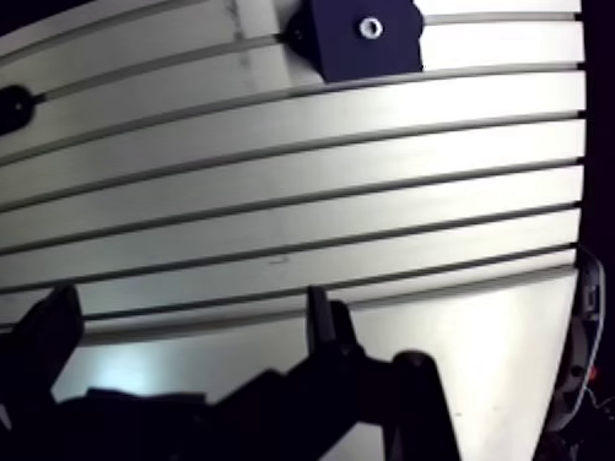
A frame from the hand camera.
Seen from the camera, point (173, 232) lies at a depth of 451 mm.
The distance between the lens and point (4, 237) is 443 mm.
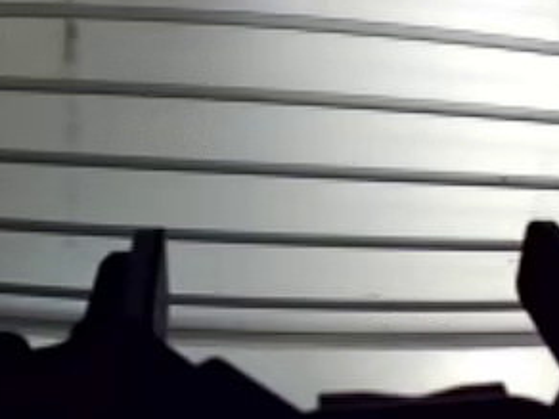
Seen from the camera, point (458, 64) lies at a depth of 491 mm.
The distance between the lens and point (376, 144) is 503 mm.
